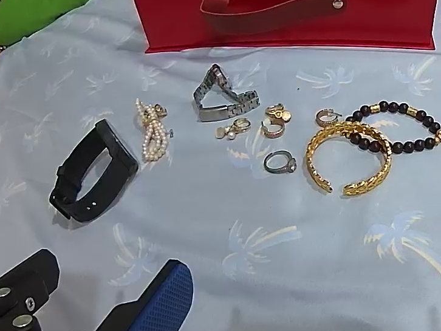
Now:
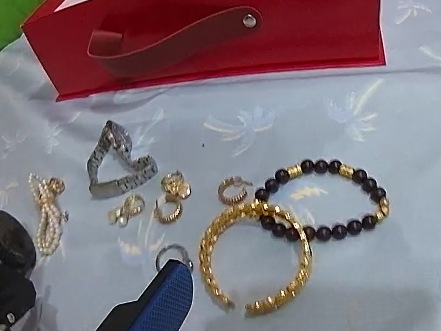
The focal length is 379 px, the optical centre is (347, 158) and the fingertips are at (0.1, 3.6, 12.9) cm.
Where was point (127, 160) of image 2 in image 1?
[232, 94]
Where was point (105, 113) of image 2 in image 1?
[204, 62]
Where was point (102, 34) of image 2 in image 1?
out of view
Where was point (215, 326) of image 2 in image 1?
[316, 204]
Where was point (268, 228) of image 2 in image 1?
[356, 143]
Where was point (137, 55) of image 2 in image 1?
[243, 17]
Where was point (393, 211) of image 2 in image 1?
out of view
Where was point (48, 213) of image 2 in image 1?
[155, 128]
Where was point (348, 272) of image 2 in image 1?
[416, 173]
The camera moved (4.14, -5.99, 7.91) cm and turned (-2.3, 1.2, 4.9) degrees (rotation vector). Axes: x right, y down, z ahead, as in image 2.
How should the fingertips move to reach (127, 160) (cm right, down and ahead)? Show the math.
Same point in image 1: (232, 94)
Lens distortion: too large to triangulate
Estimated depth ≈ 23.1 cm
Right of the camera ≈ -15.3 cm
Down from the camera ≈ 0.1 cm
From the fingertips = (right, down, depth) - fingertips = (-15.3, 0.1, 23.1) - (0.1, 3.6, 12.9) = (-15.4, -3.5, 10.2) cm
Between the fingers? no
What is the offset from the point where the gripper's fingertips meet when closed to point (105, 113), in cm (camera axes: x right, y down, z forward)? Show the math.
Same point in image 1: (204, 62)
Lens distortion: too large to triangulate
Estimated depth ≈ 27.1 cm
Right of the camera ≈ -20.5 cm
Down from the camera ≈ -3.8 cm
From the fingertips = (right, down, depth) - fingertips = (-20.5, -3.8, 27.1) - (0.1, 3.6, 12.9) = (-20.6, -7.4, 14.2) cm
Between the fingers? no
